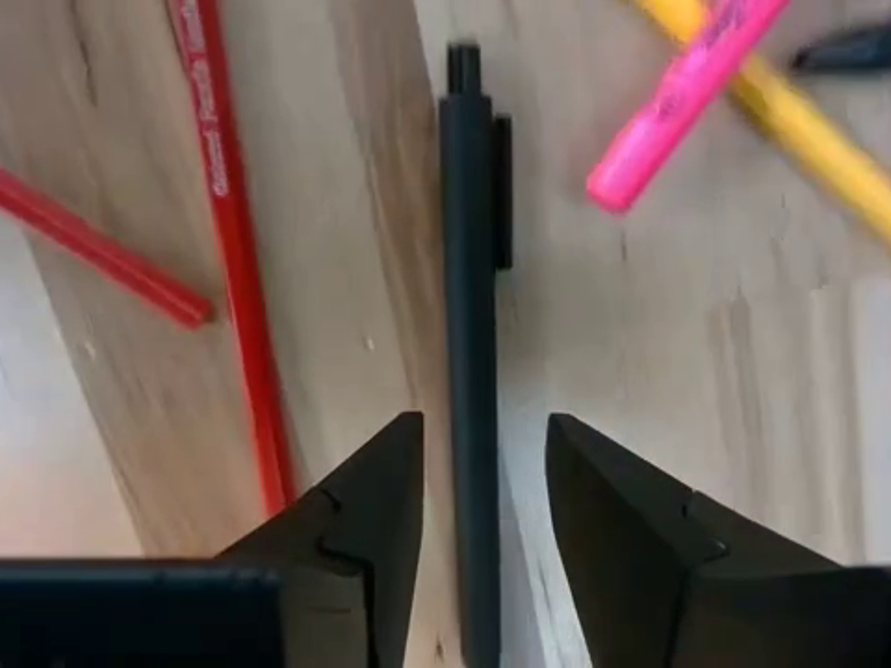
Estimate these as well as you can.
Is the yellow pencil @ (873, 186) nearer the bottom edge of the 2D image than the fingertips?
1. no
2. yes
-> 1
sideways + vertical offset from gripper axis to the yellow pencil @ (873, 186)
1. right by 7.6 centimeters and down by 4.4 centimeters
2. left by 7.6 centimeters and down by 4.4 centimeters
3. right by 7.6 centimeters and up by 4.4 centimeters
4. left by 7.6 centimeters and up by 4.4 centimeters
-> 3
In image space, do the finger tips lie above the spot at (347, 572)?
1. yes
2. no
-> 1
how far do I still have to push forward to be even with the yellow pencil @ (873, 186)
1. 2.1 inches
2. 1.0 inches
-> 2
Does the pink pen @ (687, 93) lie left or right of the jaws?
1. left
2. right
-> 2
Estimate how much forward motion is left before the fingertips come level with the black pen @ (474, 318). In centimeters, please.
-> 2.0 centimeters
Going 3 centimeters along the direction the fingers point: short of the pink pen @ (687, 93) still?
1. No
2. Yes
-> 1
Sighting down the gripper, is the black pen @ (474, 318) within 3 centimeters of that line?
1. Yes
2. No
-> 1
